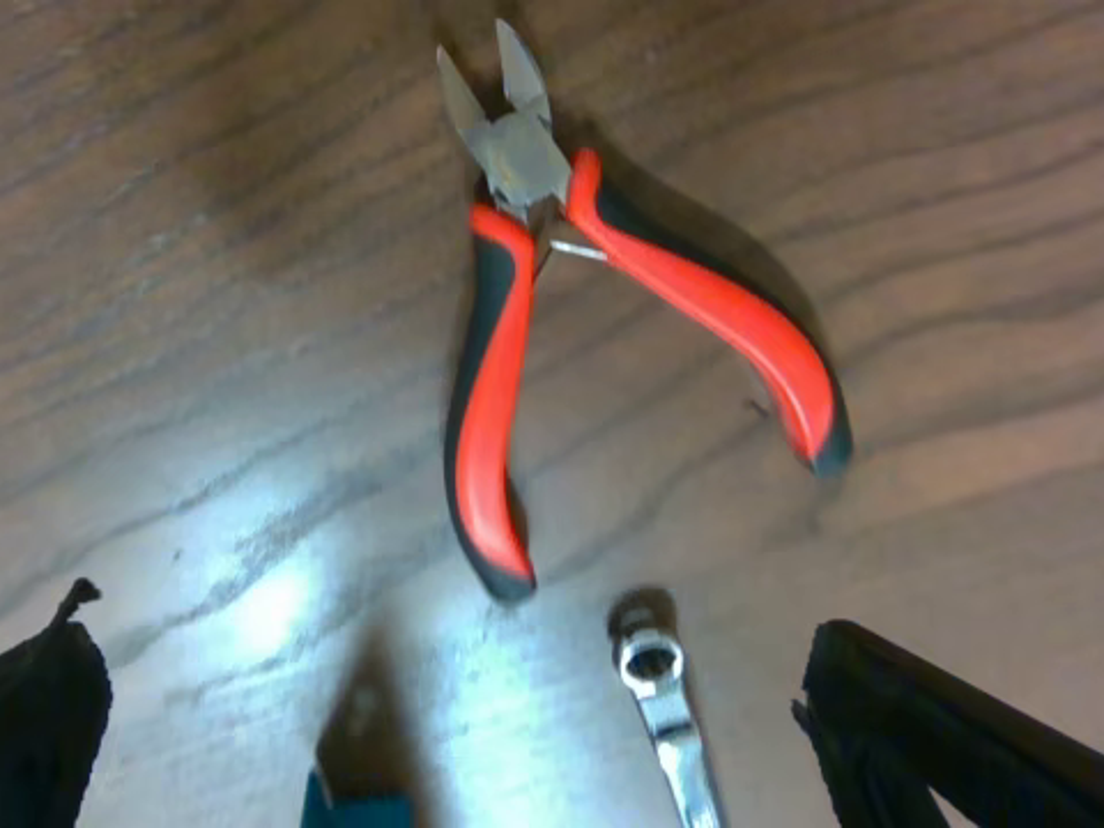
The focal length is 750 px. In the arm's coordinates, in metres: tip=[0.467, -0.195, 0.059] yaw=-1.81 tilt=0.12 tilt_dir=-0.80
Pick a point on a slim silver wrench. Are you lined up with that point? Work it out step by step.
Slim silver wrench: pixel (647, 654)
Spot straight below the gripper: (429, 475)
Error right in the picture ≈ 0.050 m
Error up in the picture ≈ -0.045 m
Picture right, in the arm's axes = (cos(yaw), sin(yaw)) = (cos(-1.81), sin(-1.81)) = (-0.237, -0.972)
Picture up, in the arm's axes = (-sin(yaw), cos(yaw)) = (0.972, -0.237)
Move = error right · picture right + error up · picture up = 0.050 · (-0.237, -0.972) + (-0.045) · (0.972, -0.237) = (-0.056, -0.038) m
New position = tip + move = (0.467, -0.195) + (-0.056, -0.038) = (0.411, -0.233) m
Length of the move = √((-0.056)² + (-0.038)²) = 0.068 m
Lined up (within 0.02 m)? 0.068 ≥ 0.02, so no
